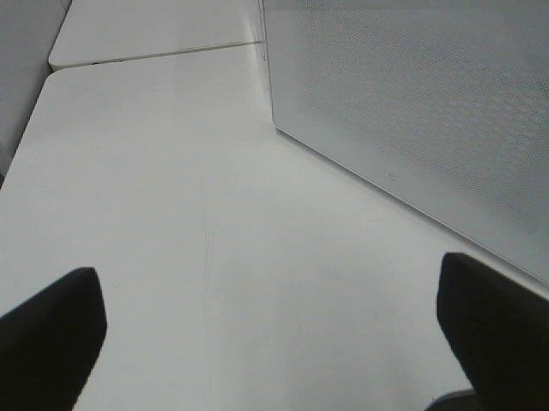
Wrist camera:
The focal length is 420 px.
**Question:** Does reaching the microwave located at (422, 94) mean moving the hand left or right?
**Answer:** right

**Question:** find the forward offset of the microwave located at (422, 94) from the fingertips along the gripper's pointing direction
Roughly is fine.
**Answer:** 25 cm

